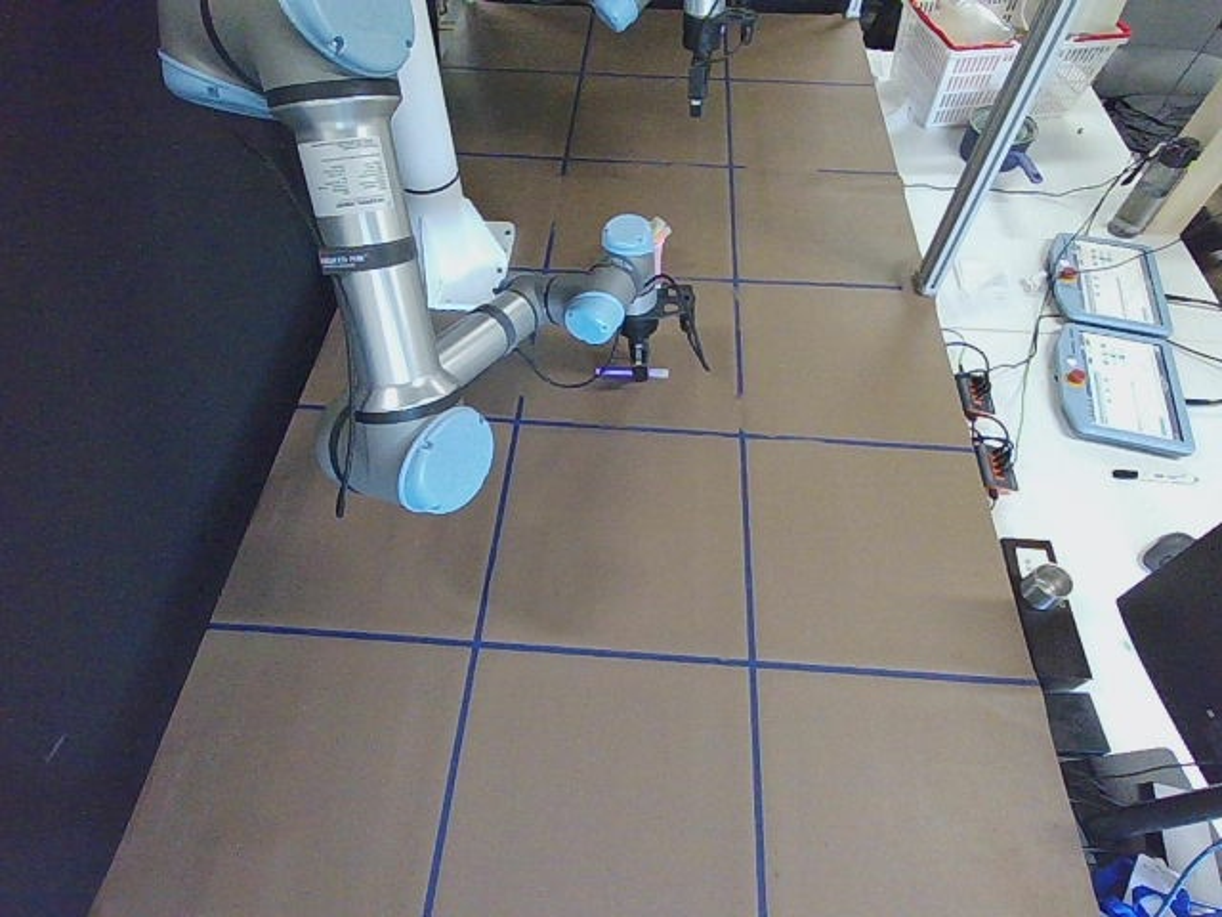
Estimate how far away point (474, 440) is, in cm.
74.8
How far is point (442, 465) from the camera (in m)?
0.715
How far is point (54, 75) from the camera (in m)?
0.762
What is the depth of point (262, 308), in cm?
131.2
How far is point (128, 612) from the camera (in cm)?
100.4
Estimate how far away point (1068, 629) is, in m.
1.079
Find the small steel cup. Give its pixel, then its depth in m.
(1045, 585), 1.085 m
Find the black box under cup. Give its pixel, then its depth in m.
(1054, 639), 1.066 m
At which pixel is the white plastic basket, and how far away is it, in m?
(1087, 41), 1.807 m
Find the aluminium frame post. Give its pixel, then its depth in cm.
(991, 62), 179.5 cm
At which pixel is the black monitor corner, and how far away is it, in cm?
(1175, 612), 90.3 cm
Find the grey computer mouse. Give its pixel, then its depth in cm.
(1167, 547), 118.4 cm
